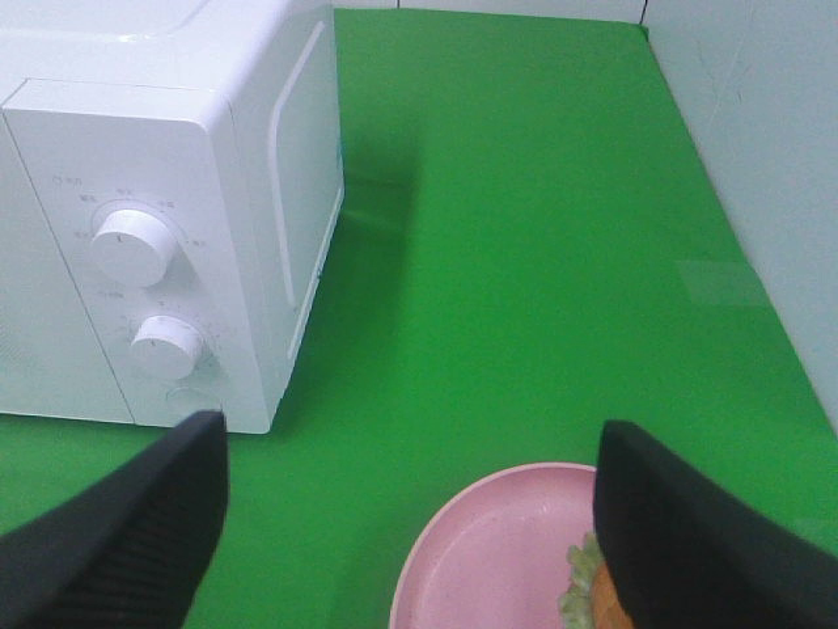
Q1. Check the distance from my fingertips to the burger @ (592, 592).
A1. 24.5 cm

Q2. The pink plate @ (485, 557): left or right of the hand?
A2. right

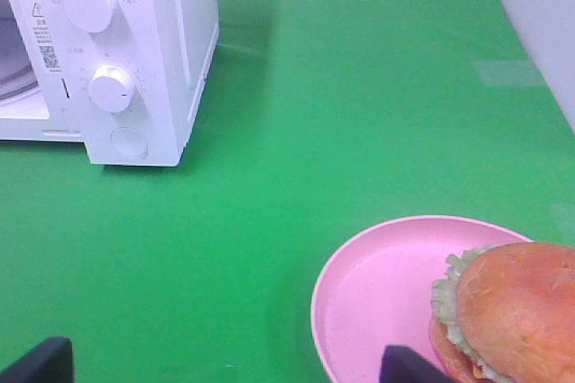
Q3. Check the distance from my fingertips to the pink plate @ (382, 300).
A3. 32.3 cm

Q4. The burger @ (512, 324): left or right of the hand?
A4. right

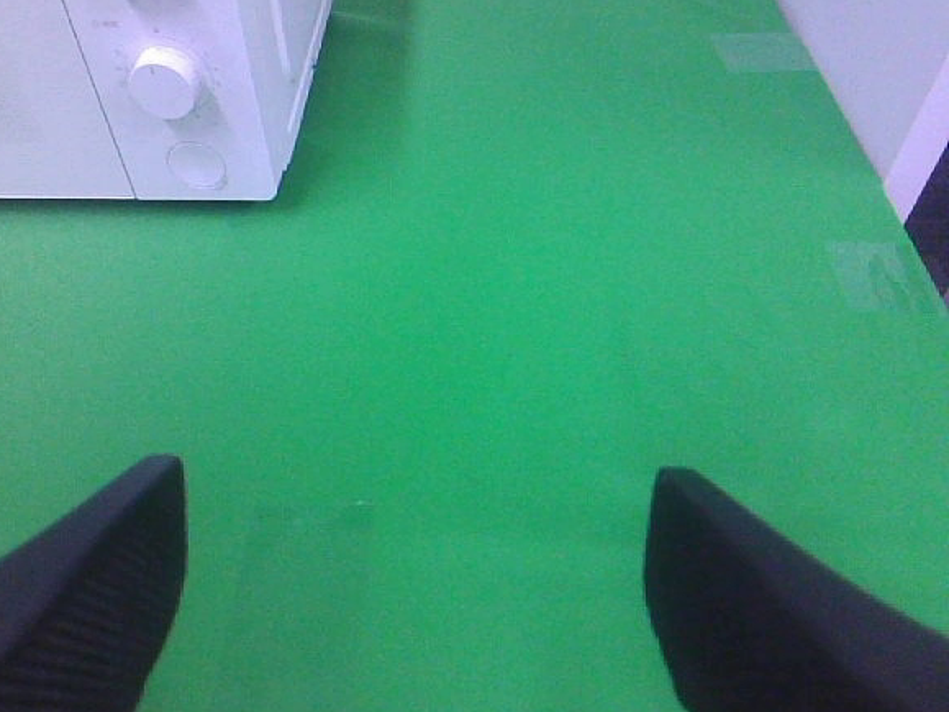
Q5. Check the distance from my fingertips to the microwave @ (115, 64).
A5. 40.5 cm

